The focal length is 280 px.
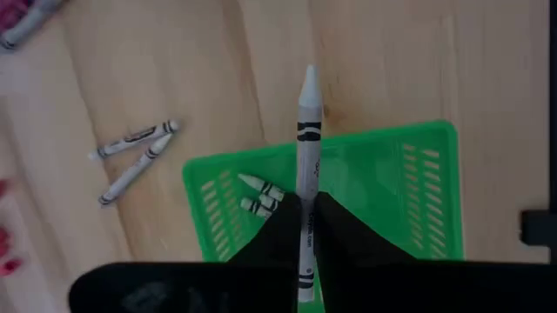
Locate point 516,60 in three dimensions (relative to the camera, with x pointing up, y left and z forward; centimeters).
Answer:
(6.5, -15.5, 18.3)

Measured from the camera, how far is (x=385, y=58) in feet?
0.63

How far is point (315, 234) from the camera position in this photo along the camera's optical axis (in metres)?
0.09

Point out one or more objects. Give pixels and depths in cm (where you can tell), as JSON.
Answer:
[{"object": "silvery-grey crayon", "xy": [309, 123], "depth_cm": 9.5}, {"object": "green tray", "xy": [383, 183], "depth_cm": 20.6}, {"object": "wrapped shaft", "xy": [305, 228]}]

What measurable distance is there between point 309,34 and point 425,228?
0.509 feet

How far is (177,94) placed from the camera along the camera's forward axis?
212 millimetres

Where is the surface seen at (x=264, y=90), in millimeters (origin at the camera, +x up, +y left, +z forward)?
(50, 12, 205)

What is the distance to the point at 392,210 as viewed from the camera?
0.687ft

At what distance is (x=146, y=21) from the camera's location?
0.667ft

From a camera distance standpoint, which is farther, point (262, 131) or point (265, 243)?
point (262, 131)

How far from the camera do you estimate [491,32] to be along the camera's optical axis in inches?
7.15

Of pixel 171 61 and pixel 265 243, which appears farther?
pixel 171 61

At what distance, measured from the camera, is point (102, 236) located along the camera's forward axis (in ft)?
0.80

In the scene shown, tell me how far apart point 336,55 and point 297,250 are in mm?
163

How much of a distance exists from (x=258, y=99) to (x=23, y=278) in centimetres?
27.8

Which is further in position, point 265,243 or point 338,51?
point 338,51

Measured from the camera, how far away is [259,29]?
0.20 m
